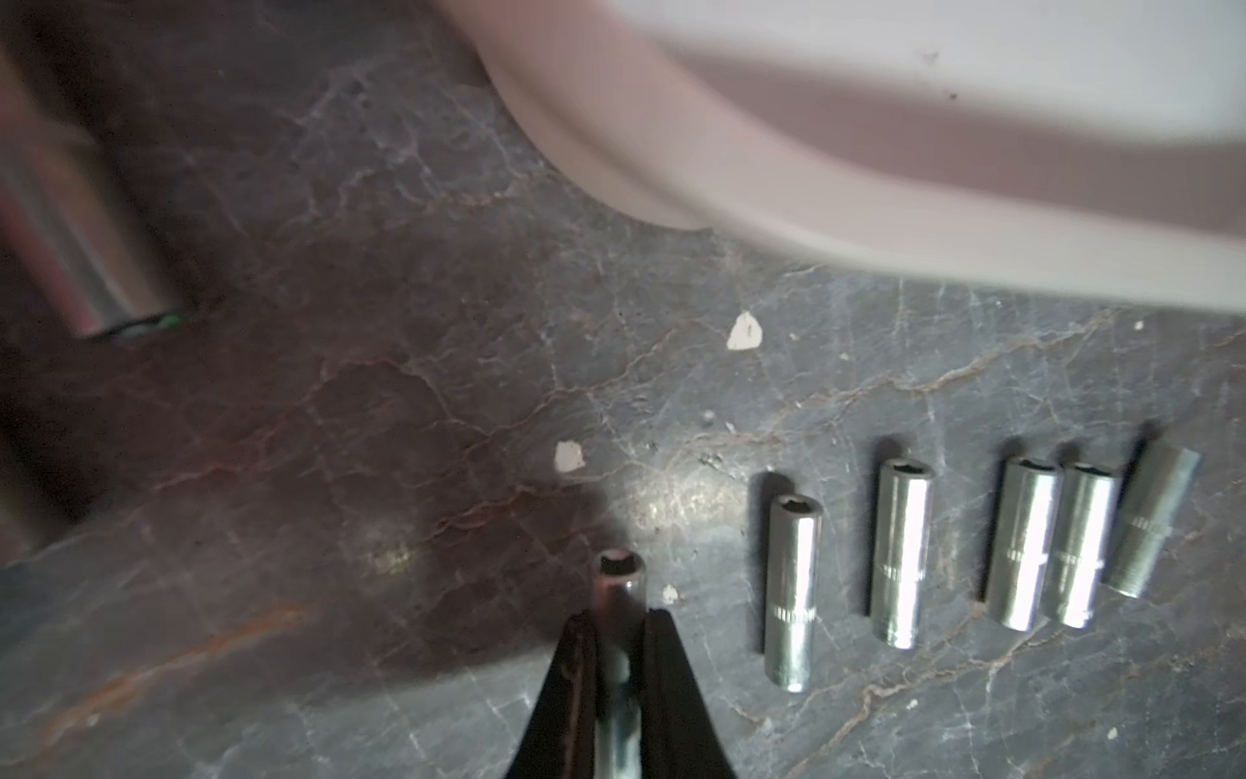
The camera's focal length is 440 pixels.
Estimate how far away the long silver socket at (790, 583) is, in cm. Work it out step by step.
Physical size ≈ 4.7 cm
Endpoints: (785, 689), (796, 495)
Size in pixels = √((796 − 785)² + (689 − 495)²) = 194 px
Depth = focal length × physical size / size in pixels = 440 × 4.7 / 194 = 10.7 cm
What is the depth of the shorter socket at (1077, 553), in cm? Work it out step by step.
Physical size ≈ 4.7 cm
Endpoints: (1065, 623), (1094, 465)
Size in pixels = √((1094 − 1065)² + (623 − 465)²) = 161 px
Depth = focal length × physical size / size in pixels = 440 × 4.7 / 161 = 12.8 cm
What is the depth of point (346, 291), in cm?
8.3
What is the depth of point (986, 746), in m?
0.151
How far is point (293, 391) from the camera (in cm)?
8.5
